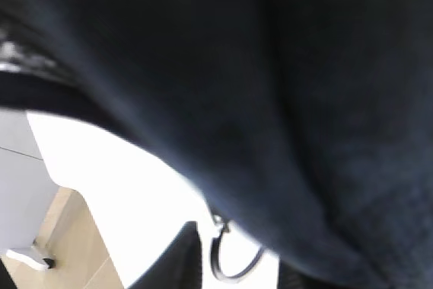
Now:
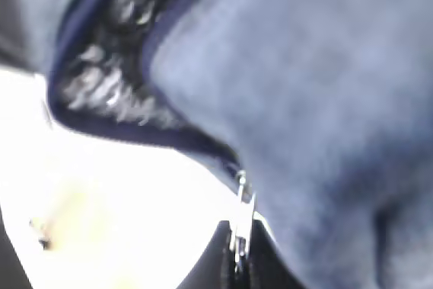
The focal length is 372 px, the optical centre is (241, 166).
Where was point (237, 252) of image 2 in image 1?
moved
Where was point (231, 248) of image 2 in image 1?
moved
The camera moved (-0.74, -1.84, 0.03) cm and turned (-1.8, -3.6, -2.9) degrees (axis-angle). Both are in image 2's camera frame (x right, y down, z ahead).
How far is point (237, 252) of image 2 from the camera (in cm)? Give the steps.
Same point in image 1: it moved, so can't triangulate
Estimated depth ≈ 9.7 cm
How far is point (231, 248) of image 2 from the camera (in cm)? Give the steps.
Same point in image 1: it moved, so can't triangulate
Estimated depth ≈ 9.7 cm
